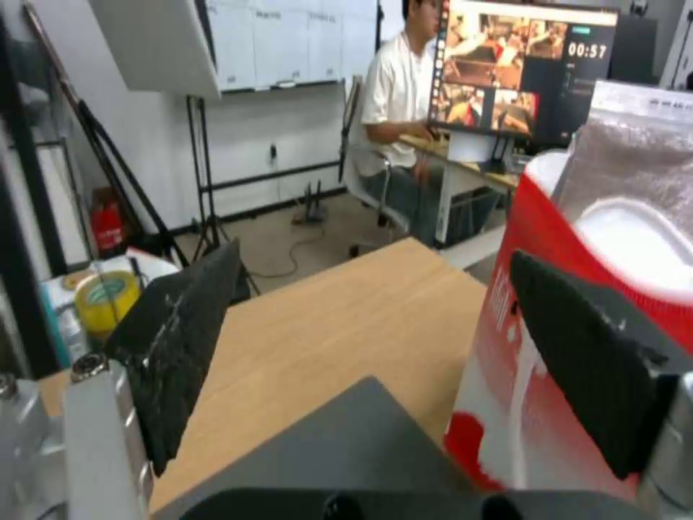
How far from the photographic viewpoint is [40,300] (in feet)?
2.059

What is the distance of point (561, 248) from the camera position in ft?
0.805

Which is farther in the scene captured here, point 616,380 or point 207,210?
point 207,210

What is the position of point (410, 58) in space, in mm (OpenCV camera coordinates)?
(366, -881, 2000)

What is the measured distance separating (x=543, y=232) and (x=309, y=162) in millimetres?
3274

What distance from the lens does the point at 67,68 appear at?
2.231 m

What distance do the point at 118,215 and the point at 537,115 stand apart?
2634 mm

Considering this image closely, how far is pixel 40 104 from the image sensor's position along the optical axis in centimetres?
160.4

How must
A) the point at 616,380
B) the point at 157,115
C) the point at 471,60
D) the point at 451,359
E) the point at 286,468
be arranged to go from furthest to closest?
the point at 157,115 → the point at 471,60 → the point at 451,359 → the point at 286,468 → the point at 616,380

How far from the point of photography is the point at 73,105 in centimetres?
213.6

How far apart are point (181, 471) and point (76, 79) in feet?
8.827

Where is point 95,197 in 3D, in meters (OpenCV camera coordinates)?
(-1.800, -0.355, 2.487)

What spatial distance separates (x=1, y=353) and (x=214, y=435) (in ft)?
0.861

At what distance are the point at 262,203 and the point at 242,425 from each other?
2884 mm

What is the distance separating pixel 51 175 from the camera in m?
1.375

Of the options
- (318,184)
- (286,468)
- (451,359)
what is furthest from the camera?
(318,184)

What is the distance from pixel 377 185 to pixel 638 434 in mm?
2056

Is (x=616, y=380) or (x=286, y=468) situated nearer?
(x=616, y=380)

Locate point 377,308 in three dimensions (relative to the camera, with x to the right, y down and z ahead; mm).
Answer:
(60, 66, 683)

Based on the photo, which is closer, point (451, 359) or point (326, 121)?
point (451, 359)

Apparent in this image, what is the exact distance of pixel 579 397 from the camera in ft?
0.312

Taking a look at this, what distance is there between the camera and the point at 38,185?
3.257 feet

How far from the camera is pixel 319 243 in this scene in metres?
2.908
